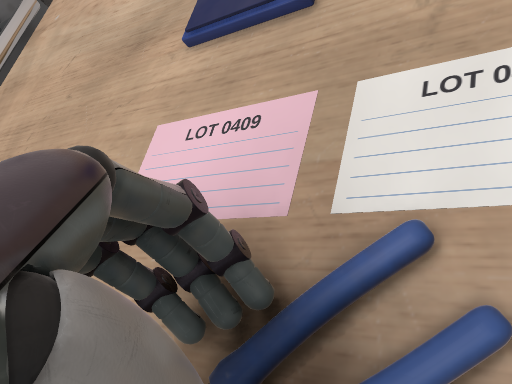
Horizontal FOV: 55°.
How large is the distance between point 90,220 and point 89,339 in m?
0.033

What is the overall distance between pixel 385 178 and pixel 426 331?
2.67 inches

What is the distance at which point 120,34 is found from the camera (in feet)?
1.522

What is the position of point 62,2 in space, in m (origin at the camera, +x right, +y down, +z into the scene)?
(-0.249, -0.244, 0.631)

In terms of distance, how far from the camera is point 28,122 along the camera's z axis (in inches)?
19.00

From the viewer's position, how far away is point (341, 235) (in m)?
0.208

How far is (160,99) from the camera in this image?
0.357 meters

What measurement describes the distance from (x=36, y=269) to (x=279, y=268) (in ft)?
0.464

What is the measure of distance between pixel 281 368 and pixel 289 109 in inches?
5.43

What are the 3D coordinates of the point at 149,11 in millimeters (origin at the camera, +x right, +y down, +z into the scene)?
(-98, -167, 452)

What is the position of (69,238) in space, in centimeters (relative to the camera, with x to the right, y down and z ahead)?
(-3.6, 0.9, 9.5)

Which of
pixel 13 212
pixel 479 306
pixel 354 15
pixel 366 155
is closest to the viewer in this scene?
pixel 13 212

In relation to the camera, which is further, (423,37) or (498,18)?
(423,37)

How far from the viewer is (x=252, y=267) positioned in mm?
199

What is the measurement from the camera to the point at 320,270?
0.205 meters

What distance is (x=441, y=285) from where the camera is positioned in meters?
0.174

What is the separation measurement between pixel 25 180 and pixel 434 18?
8.46 inches

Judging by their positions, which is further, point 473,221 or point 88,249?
point 473,221

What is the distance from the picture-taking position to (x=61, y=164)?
10.8cm

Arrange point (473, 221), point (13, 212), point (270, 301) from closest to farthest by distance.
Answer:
point (13, 212), point (473, 221), point (270, 301)

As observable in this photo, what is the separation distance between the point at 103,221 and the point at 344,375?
0.111m

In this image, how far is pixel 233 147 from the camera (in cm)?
28.0

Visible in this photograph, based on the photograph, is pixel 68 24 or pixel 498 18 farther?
pixel 68 24
